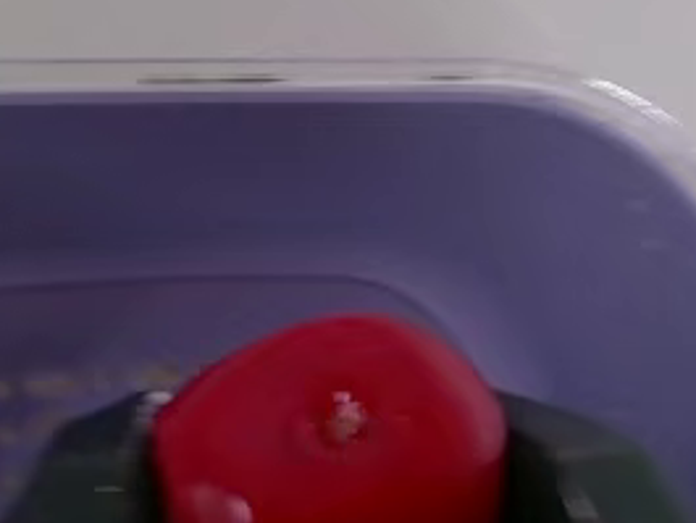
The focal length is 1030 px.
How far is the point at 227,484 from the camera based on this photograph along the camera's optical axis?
0.075 m

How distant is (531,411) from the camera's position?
87mm

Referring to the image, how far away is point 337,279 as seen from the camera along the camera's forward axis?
18.5 cm

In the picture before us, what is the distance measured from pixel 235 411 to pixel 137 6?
0.145m

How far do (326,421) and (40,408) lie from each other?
0.099 meters

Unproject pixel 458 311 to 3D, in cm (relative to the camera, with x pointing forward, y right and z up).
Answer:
(18.7, 1.9, -0.9)

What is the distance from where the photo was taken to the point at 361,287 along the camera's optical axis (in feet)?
0.612

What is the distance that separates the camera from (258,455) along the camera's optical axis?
76 mm

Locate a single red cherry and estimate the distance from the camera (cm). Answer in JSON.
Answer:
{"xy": [332, 492], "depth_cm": 7.5}

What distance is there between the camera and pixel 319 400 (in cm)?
7.9

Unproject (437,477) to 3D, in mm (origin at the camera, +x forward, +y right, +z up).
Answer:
(78, 7, -16)

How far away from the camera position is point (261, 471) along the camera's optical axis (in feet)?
0.246

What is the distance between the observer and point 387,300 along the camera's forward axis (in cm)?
18.8
